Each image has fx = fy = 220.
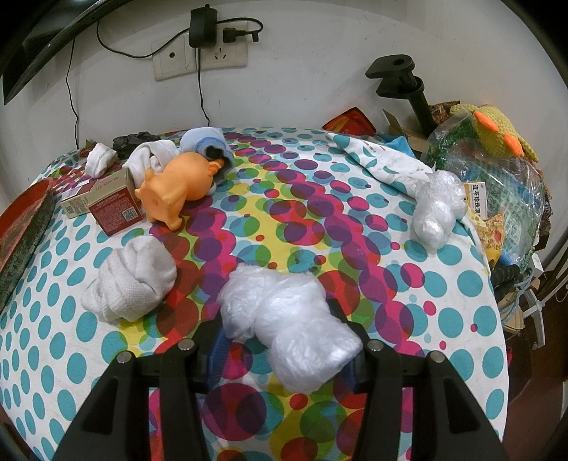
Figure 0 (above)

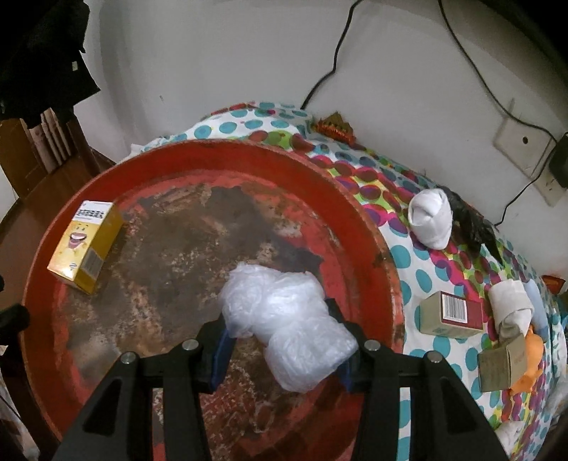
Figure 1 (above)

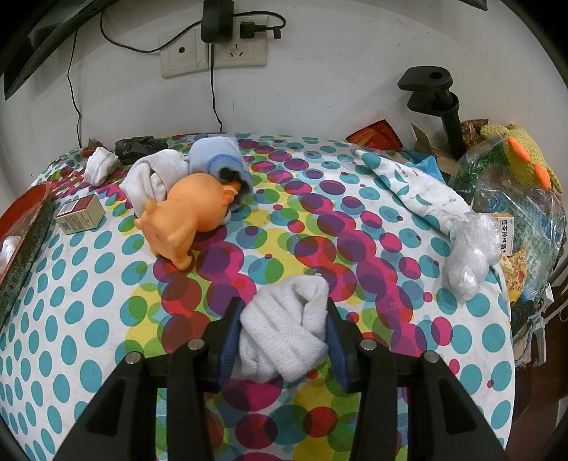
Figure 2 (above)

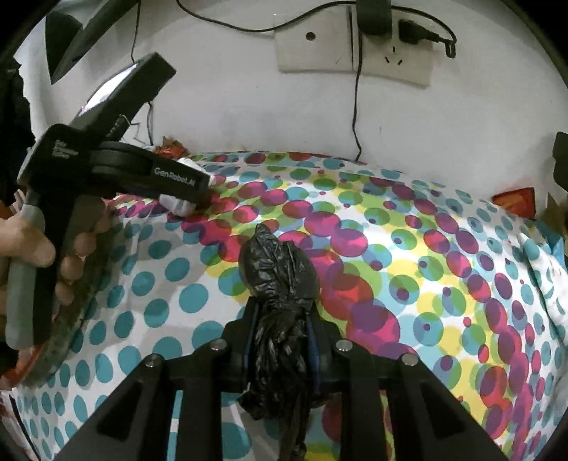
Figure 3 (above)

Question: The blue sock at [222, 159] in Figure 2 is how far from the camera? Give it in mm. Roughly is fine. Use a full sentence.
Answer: The depth of the blue sock at [222, 159] in Figure 2 is 158 mm.

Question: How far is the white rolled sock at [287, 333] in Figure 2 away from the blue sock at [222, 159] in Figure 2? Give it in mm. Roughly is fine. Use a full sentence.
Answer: Going straight from the white rolled sock at [287, 333] in Figure 2 to the blue sock at [222, 159] in Figure 2 covers 135 mm.

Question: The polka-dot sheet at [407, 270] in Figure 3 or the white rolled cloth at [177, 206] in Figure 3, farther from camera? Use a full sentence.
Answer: Of the polka-dot sheet at [407, 270] in Figure 3 and the white rolled cloth at [177, 206] in Figure 3, the more remote from the camera is the white rolled cloth.

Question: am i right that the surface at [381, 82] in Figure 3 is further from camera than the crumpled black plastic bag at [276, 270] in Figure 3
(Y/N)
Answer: Y.

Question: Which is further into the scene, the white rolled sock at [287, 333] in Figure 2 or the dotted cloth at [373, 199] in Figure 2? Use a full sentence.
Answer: Comparing the white rolled sock at [287, 333] in Figure 2 with the dotted cloth at [373, 199] in Figure 2, the object at greater depth is the dotted cloth.

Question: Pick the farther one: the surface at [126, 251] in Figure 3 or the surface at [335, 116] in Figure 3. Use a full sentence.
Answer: From the camera's viewpoint, the farther of the surface at [126, 251] in Figure 3 and the surface at [335, 116] in Figure 3 is the surface at [335, 116] in Figure 3.

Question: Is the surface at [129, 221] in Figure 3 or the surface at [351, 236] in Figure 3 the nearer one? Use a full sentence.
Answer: Out of the surface at [129, 221] in Figure 3 and the surface at [351, 236] in Figure 3, closest to the camera is the surface at [351, 236] in Figure 3.

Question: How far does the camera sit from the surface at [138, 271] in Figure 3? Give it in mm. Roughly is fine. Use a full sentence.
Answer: The surface at [138, 271] in Figure 3 has a depth from the camera of 168 mm.

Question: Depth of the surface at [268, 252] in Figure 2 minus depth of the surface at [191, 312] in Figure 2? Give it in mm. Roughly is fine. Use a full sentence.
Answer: How much farther the surface at [268, 252] in Figure 2 is than the surface at [191, 312] in Figure 2 from the camera: 34 mm.

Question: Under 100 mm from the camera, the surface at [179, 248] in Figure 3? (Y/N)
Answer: N.

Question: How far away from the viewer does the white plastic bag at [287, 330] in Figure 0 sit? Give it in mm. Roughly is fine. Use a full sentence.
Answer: The distance between the camera and the white plastic bag at [287, 330] in Figure 0 comes out to 77 mm.

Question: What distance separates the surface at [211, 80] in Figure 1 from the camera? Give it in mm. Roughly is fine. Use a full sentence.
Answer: From the lens, the surface at [211, 80] in Figure 1 is about 344 mm away.

